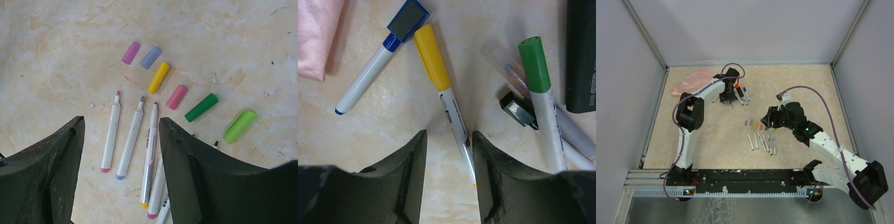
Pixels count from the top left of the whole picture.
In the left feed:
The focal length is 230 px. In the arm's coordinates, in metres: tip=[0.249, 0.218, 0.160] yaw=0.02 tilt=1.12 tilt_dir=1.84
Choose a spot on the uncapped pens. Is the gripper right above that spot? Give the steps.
Uncapped pens: at (131, 137)
Spot straight below the gripper: (177, 126)
Error right in the image ~ -0.056 m
Error up in the image ~ -0.014 m
Image right, in the arm's axes = (cos(yaw), sin(yaw)) = (cos(0.02), sin(0.02)) = (1.000, 0.020)
Image up, in the arm's axes = (-sin(yaw), cos(yaw)) = (-0.020, 1.000)
Move = error right * image right + error up * image up = -0.056 * (1.000, 0.020) + (-0.014) * (-0.020, 1.000) = (-0.056, -0.015) m
New position = tip + move = (0.249, 0.218) + (-0.056, -0.015) = (0.193, 0.203) m
Length of the move = sqrt((-0.056)**2 + (-0.015)**2) = 0.058 m
Lined up (within 0.02 m)? 0.058 >= 0.02, so no
